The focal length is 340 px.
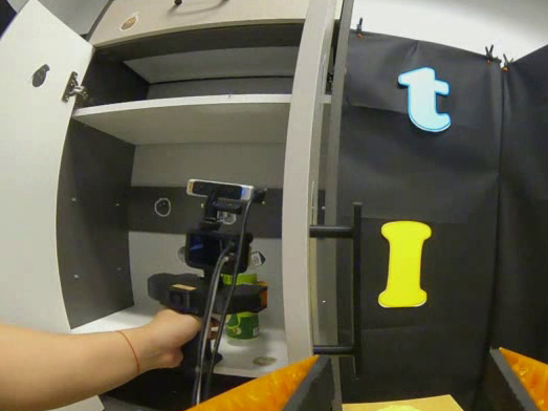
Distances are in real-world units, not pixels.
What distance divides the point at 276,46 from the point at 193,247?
0.434m

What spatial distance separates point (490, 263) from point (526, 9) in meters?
1.990

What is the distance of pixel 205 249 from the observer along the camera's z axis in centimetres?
42.3

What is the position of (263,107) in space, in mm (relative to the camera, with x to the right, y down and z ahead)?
(-24, -167, 499)

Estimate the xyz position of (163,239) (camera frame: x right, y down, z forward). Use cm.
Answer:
(-28.8, 9.3, 82.8)

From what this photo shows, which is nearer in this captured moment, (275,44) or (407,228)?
(275,44)

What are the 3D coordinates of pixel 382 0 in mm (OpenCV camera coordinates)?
(474, -1289, 1470)

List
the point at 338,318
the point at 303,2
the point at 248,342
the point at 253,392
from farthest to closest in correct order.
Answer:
1. the point at 338,318
2. the point at 248,342
3. the point at 303,2
4. the point at 253,392

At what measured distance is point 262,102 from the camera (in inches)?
18.78

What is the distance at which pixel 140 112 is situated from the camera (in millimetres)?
531

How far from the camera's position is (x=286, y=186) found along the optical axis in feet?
0.649

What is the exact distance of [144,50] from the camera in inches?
22.93

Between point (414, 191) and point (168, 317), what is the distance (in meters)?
0.870

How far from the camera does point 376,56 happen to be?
103.1 centimetres

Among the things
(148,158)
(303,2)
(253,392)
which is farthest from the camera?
(148,158)

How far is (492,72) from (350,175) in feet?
2.490

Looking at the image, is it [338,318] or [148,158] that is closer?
[148,158]

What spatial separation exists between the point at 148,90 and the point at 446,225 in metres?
1.021

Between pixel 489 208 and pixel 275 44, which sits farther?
pixel 489 208

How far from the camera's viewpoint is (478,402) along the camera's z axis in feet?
3.072

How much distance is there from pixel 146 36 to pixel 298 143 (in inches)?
20.48

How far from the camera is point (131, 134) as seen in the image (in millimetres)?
697

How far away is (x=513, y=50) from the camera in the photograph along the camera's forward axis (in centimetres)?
102.1
